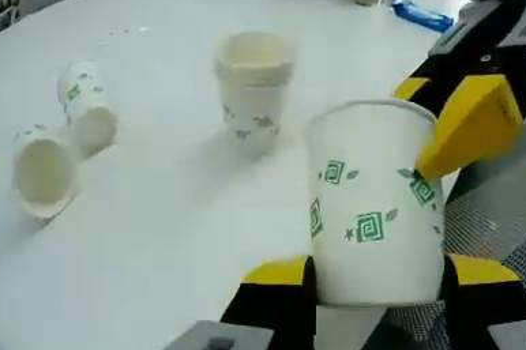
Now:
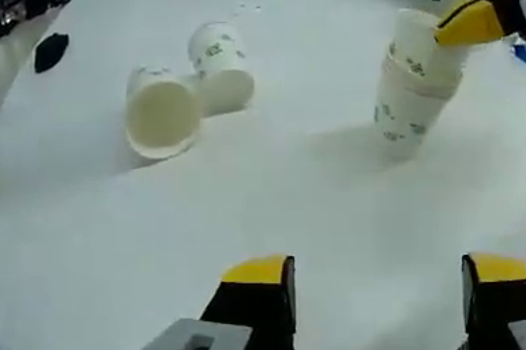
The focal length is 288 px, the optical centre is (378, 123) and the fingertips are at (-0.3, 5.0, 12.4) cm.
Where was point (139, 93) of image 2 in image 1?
[18, 158]
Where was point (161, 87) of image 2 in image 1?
[34, 147]
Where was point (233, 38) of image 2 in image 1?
[91, 75]
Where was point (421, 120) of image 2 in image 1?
[264, 111]
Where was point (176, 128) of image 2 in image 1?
[59, 181]
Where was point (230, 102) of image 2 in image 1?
[101, 139]
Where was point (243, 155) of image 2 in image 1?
[119, 190]
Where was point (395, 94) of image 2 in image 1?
[234, 93]
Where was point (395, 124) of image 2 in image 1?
[241, 122]
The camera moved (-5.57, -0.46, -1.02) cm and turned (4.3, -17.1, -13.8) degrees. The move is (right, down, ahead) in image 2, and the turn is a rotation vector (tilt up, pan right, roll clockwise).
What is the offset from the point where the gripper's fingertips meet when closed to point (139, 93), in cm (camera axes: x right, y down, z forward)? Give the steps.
Same point in image 1: (18, 158)
Lens distortion: too large to triangulate
Estimated depth ≈ 16.6 cm
Right of the camera ≈ -18.6 cm
Down from the camera ≈ -2.4 cm
From the fingertips = (right, down, depth) − fingertips = (-18.6, -2.4, 16.6) − (-0.3, 5.0, 12.4) = (-18.3, -7.4, 4.2) cm
Would closing now pinch that exact spot? no
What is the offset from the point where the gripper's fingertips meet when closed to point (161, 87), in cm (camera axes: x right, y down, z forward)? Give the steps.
Same point in image 1: (34, 147)
Lens distortion: too large to triangulate
Estimated depth ≈ 17.9 cm
Right of the camera ≈ -17.2 cm
Down from the camera ≈ -2.8 cm
From the fingertips = (right, down, depth) − fingertips = (-17.2, -2.8, 17.9) − (-0.3, 5.0, 12.4) = (-16.9, -7.8, 5.5) cm
Would closing now pinch that exact spot? no
